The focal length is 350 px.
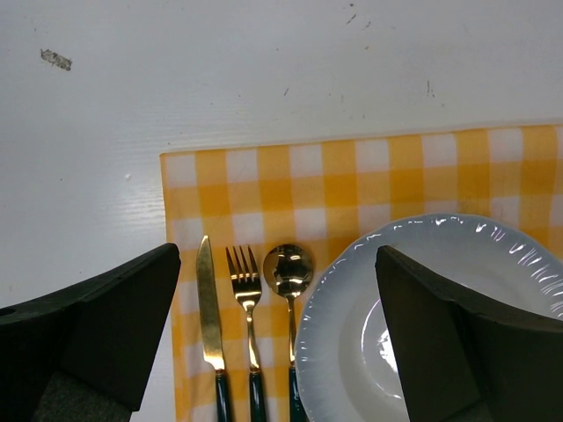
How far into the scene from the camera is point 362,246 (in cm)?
24.4

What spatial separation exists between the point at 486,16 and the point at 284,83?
0.171m

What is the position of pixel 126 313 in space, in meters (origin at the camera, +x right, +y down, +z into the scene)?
(-0.050, 0.032, 0.105)

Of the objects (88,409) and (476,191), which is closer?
(88,409)

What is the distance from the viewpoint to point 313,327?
0.249m

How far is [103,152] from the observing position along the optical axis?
297 mm

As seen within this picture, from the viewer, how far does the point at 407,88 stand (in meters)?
0.279

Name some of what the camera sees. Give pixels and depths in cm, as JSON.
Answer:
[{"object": "knife", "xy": [207, 300], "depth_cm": 28.5}]

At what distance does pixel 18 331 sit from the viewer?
0.066m

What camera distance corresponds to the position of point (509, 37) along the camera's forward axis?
0.896 ft

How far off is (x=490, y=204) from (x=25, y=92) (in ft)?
1.318

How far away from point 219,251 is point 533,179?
0.822 ft

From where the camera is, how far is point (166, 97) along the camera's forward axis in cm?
29.3

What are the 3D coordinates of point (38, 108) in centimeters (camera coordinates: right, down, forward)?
(-22.1, -8.8, 30.1)

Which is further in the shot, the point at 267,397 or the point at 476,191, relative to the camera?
the point at 267,397

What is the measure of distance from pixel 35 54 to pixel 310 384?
1.180 ft

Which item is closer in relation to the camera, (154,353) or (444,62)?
(154,353)

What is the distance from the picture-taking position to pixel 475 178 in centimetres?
26.0
